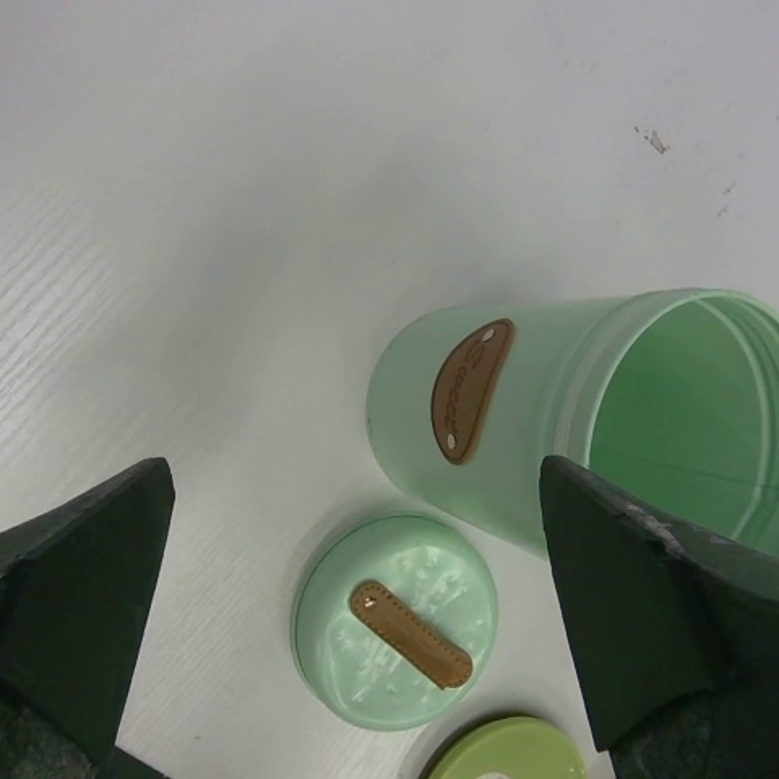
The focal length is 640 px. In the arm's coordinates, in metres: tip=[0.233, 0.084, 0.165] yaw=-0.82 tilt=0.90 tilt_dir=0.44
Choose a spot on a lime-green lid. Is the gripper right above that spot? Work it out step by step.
Lime-green lid: at (516, 747)
Going straight down, the gripper lands at: (233, 419)
Gap right in the image ≈ 0.154 m
Gap up in the image ≈ -0.189 m
Image right, in the arm's axes = (cos(yaw), sin(yaw)) = (cos(-0.82), sin(-0.82)) = (0.682, -0.731)
Image up, in the arm's axes = (-sin(yaw), cos(yaw)) = (0.731, 0.682)
Move = gap right * image right + gap up * image up = 0.154 * (0.682, -0.731) + (-0.189) * (0.731, 0.682) = (-0.033, -0.241) m
New position = tip + move = (0.233, 0.084) + (-0.033, -0.241) = (0.200, -0.157) m
Length of the move = sqrt((-0.033)^2 + (-0.241)^2) = 0.243 m
Lined up (within 0.02 m)? 0.243 >= 0.02, so no
